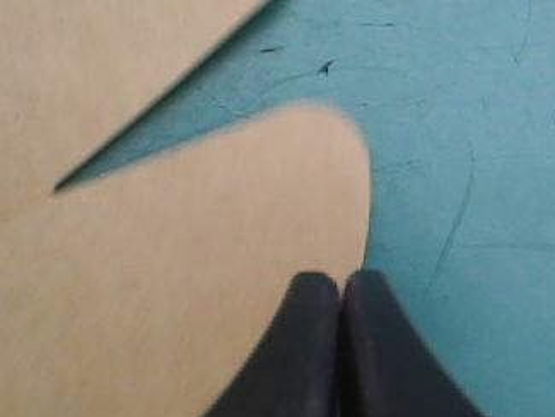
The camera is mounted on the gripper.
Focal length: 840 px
* **d(point <19, 200>, point <530, 115>) (m):** 0.155
* **point <344, 159> distance from viewpoint (m):** 0.260
* **point <93, 180> depth (m):** 0.247
* **direct distance point <526, 317>–point <93, 180> (m):** 0.136
